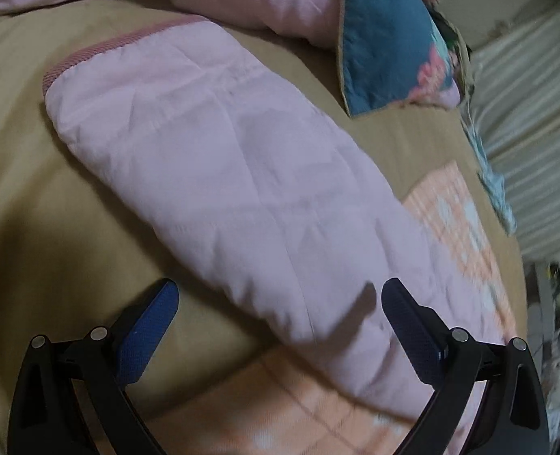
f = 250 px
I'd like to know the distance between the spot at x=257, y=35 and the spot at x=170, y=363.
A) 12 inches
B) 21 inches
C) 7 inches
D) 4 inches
A
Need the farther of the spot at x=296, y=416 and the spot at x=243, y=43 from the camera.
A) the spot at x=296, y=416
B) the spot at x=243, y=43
B
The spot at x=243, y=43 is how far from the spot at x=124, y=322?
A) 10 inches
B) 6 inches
A
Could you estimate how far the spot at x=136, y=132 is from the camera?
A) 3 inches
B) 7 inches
A
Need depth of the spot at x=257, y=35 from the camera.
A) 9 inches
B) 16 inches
A
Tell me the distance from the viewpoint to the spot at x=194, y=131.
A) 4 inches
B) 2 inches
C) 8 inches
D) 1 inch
A
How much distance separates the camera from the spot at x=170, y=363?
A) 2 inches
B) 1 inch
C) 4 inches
C
